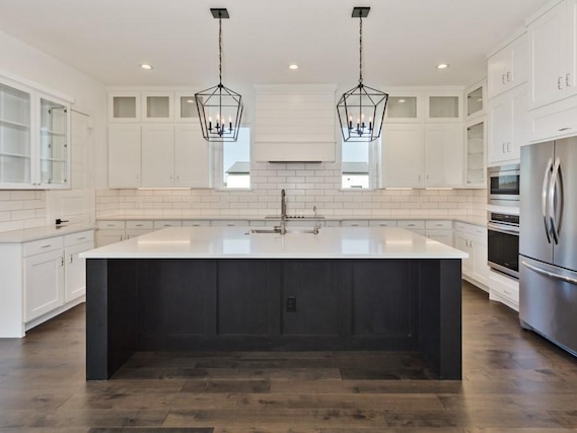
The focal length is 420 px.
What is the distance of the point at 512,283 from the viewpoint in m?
4.17

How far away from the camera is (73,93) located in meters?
5.24

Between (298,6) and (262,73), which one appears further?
(262,73)

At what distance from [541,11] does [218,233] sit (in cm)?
336

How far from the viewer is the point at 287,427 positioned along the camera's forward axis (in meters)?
2.20

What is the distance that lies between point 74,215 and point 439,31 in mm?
4709

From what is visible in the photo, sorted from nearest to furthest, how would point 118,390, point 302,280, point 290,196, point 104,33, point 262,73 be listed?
point 118,390 → point 302,280 → point 104,33 → point 262,73 → point 290,196

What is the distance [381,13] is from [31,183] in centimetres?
361

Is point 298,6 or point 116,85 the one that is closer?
point 298,6

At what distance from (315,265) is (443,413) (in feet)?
4.34

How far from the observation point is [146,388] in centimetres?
265

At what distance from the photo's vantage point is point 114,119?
241 inches

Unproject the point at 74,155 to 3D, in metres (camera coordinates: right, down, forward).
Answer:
(-2.71, -0.77, 5.26)

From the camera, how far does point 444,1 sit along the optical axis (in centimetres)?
343

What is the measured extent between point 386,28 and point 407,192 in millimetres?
3032

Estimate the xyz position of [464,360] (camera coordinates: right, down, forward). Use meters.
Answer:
(1.32, 1.07, 3.11)

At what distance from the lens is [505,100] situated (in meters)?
4.31

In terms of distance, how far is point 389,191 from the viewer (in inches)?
255

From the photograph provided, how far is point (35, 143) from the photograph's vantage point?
4.05 metres

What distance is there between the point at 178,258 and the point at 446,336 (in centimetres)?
182

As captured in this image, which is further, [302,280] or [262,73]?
[262,73]

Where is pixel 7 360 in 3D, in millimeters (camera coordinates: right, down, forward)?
(-2105, 1079, 3119)

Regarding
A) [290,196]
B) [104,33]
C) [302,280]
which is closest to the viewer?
[302,280]
